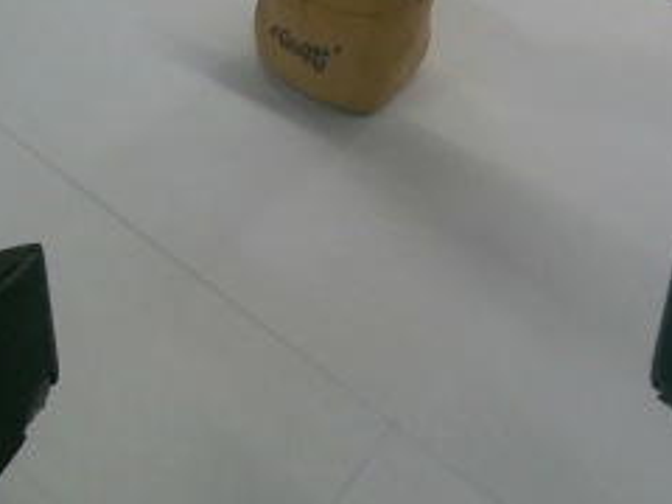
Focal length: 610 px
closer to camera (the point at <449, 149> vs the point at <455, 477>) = point at <455, 477>
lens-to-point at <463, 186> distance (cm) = 27.3
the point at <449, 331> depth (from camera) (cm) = 23.5
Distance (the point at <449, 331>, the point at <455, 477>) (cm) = 5.3
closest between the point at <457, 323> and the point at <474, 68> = point at <457, 323>
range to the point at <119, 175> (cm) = 27.1
